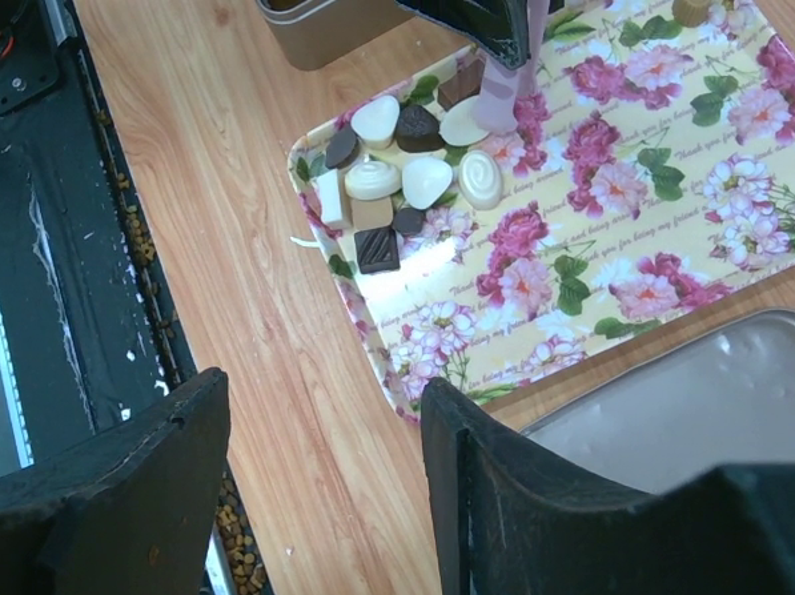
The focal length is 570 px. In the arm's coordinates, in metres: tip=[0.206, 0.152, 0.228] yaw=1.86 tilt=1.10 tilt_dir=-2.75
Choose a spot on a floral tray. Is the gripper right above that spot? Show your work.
Floral tray: pixel (690, 167)
Where the gripper would land: (409, 416)
Offset right in the picture: about 0.173 m
Offset up in the picture: about 0.144 m
Picture right, in the arm's axes = (cos(yaw), sin(yaw)) = (cos(1.86), sin(1.86)) = (-0.285, 0.958)
Picture up, in the arm's axes = (-sin(yaw), cos(yaw)) = (-0.958, -0.285)
Move = offset right * picture right + offset up * picture up = 0.173 * (-0.285, 0.958) + 0.144 * (-0.958, -0.285) = (-0.187, 0.125) m
Goal = tip + move = (0.206, 0.152) + (-0.187, 0.125) = (0.019, 0.277) m
Length of the move = sqrt((-0.187)^2 + 0.125^2) = 0.225 m
Lined up (within 0.02 m)? 0.225 >= 0.02, so no
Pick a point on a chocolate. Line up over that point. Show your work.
Chocolate: pixel (377, 242)
Where the gripper would land: (409, 416)
Offset right in the picture: about -0.016 m
Offset up in the picture: about 0.108 m
Picture right, in the arm's axes = (cos(yaw), sin(yaw)) = (cos(1.86), sin(1.86)) = (-0.285, 0.958)
Picture up, in the arm's axes = (-sin(yaw), cos(yaw)) = (-0.958, -0.285)
Move = offset right * picture right + offset up * picture up = -0.016 * (-0.285, 0.958) + 0.108 * (-0.958, -0.285) = (-0.099, -0.046) m
Goal = tip + move = (0.206, 0.152) + (-0.099, -0.046) = (0.107, 0.106) m
Length of the move = sqrt((-0.099)^2 + (-0.046)^2) = 0.109 m
Lined up already (within 0.02 m)? 0.109 >= 0.02, so no
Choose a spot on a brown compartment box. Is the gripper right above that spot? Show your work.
Brown compartment box: pixel (321, 27)
Where the gripper would land: (409, 416)
Offset right in the picture: about -0.047 m
Offset up in the picture: about 0.255 m
Picture right, in the arm's axes = (cos(yaw), sin(yaw)) = (cos(1.86), sin(1.86)) = (-0.285, 0.958)
Picture up, in the arm's axes = (-sin(yaw), cos(yaw)) = (-0.958, -0.285)
Move = offset right * picture right + offset up * picture up = -0.047 * (-0.285, 0.958) + 0.255 * (-0.958, -0.285) = (-0.231, -0.118) m
Goal = tip + move = (0.206, 0.152) + (-0.231, -0.118) = (-0.025, 0.034) m
Length of the move = sqrt((-0.231)^2 + (-0.118)^2) = 0.259 m
Lined up (within 0.02 m)? 0.259 >= 0.02, so no
